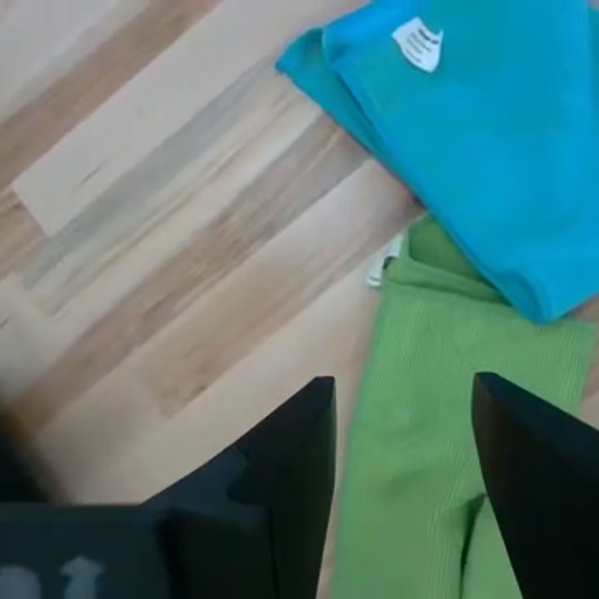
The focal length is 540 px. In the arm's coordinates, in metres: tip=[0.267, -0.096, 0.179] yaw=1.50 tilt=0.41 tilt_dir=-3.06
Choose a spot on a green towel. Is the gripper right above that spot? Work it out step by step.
Green towel: pixel (418, 546)
Spot straight below the gripper: (394, 359)
Gap right in the image: about 0.011 m
Gap up in the image: about -0.091 m
Image right, in the arm's axes = (cos(yaw), sin(yaw)) = (cos(1.50), sin(1.50)) = (0.071, 0.997)
Image up, in the arm's axes = (-sin(yaw), cos(yaw)) = (-0.997, 0.071)
Move = gap right * image right + gap up * image up = 0.011 * (0.071, 0.997) + (-0.091) * (-0.997, 0.071) = (0.092, 0.005) m
New position = tip + move = (0.267, -0.096) + (0.092, 0.005) = (0.359, -0.091) m
Distance to move = sqrt(0.092^2 + 0.005^2) = 0.092 m
Lined up (within 0.02 m)? 0.092 >= 0.02, so no
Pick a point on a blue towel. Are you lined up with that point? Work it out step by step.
Blue towel: pixel (551, 140)
Spot straight below the gripper: (394, 359)
Gap right in the image: about 0.085 m
Gap up in the image: about 0.116 m
Image right, in the arm's axes = (cos(yaw), sin(yaw)) = (cos(1.50), sin(1.50)) = (0.071, 0.997)
Image up, in the arm's axes = (-sin(yaw), cos(yaw)) = (-0.997, 0.071)
Move = gap right * image right + gap up * image up = 0.085 * (0.071, 0.997) + 0.116 * (-0.997, 0.071) = (-0.110, 0.093) m
New position = tip + move = (0.267, -0.096) + (-0.110, 0.093) = (0.157, -0.003) m
Distance to move = sqrt((-0.110)^2 + 0.093^2) = 0.144 m
Lined up (within 0.02 m)? 0.144 >= 0.02, so no
